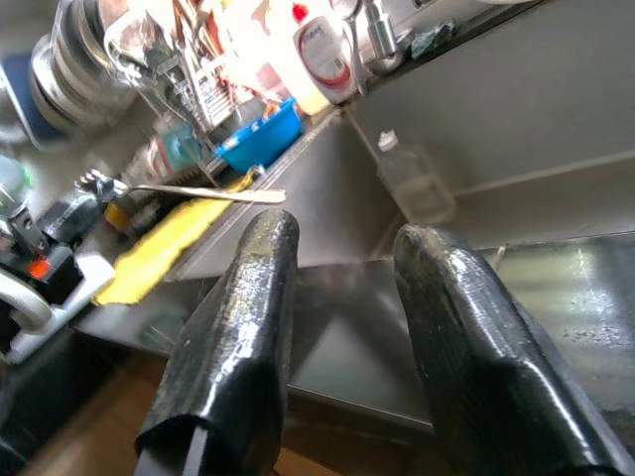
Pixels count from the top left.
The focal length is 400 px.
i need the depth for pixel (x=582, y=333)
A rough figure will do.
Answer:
approx. 10cm
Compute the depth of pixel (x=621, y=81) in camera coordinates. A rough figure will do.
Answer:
approx. 43cm
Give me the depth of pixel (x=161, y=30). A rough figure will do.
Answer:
approx. 67cm
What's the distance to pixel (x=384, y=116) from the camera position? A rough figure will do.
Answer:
approx. 63cm
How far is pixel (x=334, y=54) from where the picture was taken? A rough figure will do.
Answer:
approx. 61cm
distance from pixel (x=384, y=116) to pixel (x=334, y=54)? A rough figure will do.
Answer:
approx. 12cm
